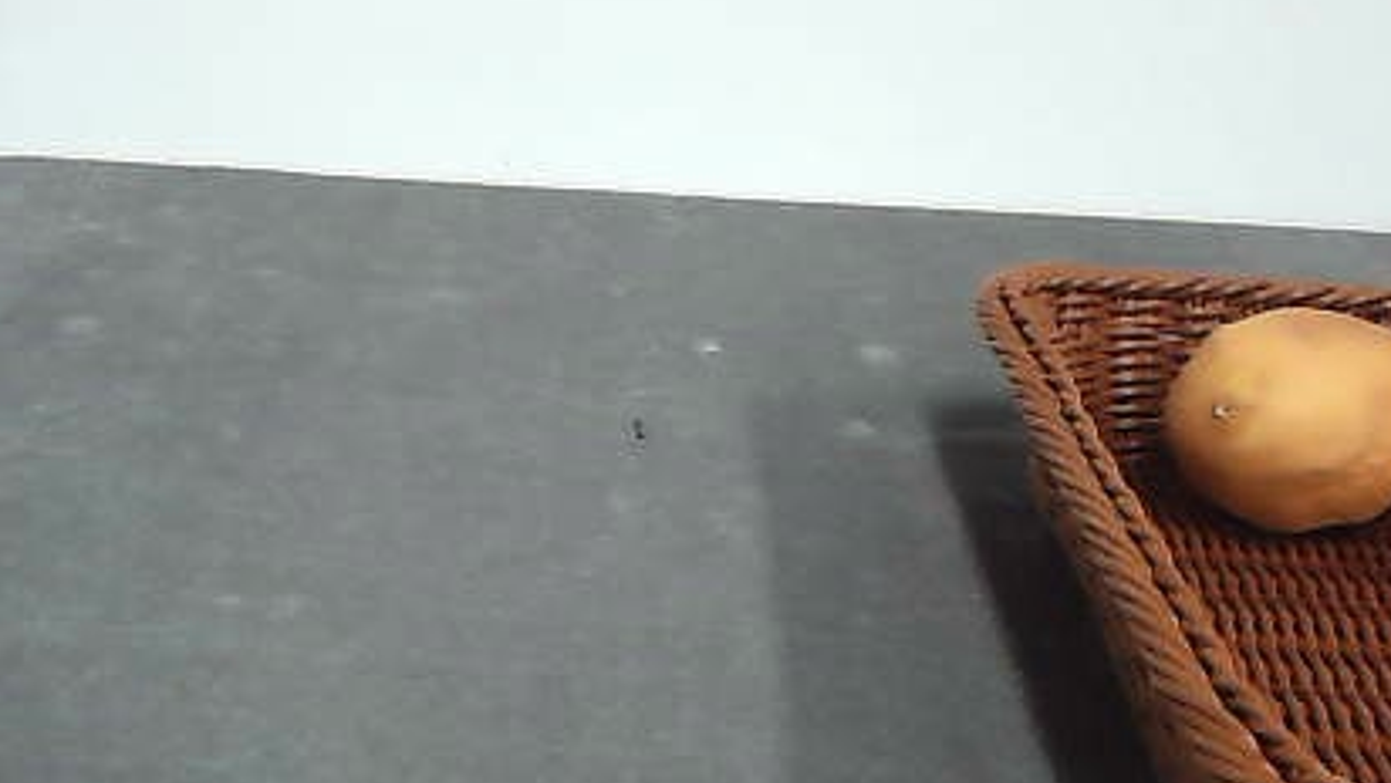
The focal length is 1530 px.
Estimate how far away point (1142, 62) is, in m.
0.707
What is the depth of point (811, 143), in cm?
72.8
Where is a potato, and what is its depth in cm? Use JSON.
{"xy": [1311, 413], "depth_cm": 40.8}
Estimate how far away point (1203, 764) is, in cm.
27.8
